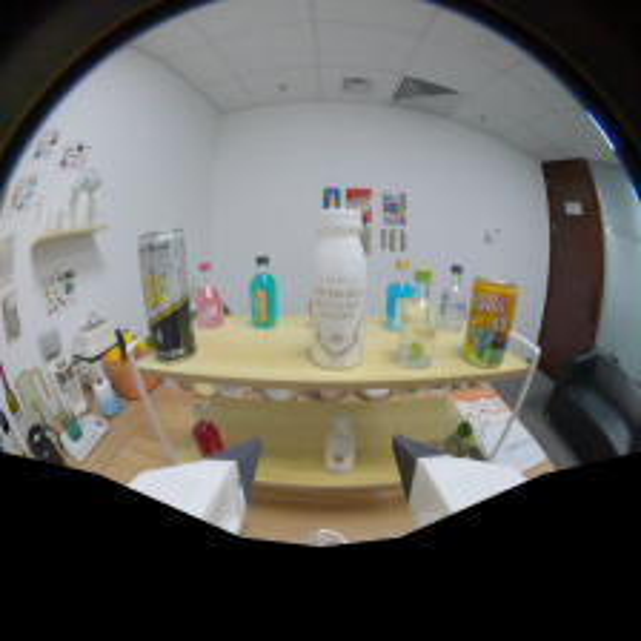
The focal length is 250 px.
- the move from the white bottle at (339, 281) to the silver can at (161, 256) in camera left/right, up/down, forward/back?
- Left by 0.173m; up by 0.031m; back by 0.009m
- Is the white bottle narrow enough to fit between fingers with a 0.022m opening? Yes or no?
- No
